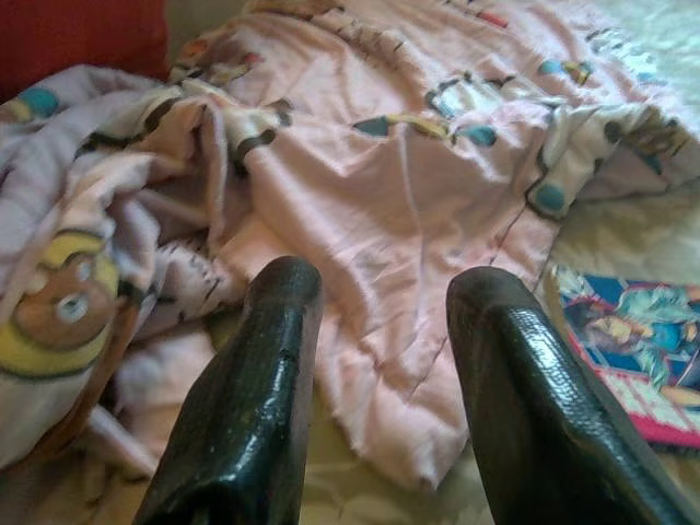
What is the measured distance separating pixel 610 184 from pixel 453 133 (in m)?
0.17

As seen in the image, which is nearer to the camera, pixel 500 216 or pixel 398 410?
pixel 398 410

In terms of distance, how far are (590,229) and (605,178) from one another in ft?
0.18

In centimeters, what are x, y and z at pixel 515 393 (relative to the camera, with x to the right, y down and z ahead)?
(2.4, 1.9, 6.4)

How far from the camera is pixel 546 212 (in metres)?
0.38

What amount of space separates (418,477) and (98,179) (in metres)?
0.23

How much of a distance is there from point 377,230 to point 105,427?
20.7 cm

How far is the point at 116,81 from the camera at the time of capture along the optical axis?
474 millimetres

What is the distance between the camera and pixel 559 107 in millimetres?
388

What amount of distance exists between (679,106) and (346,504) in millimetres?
630

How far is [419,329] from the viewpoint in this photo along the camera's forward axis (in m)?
0.29

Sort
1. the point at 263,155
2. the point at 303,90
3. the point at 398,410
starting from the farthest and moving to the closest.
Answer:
the point at 303,90 → the point at 263,155 → the point at 398,410

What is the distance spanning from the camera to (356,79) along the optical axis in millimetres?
522

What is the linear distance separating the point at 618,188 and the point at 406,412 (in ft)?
1.06

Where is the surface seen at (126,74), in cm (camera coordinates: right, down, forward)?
(-25.3, -21.4, 49.8)

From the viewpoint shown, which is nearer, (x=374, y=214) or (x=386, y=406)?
(x=386, y=406)

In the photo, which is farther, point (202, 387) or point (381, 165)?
point (381, 165)

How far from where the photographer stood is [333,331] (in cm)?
28.0

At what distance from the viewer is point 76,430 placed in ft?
0.69

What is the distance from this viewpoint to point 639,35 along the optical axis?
29.49 inches

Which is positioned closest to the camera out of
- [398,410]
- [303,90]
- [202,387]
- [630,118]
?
[202,387]

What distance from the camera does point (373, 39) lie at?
578 mm

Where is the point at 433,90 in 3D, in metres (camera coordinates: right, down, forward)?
(0.095, -0.197, 0.500)
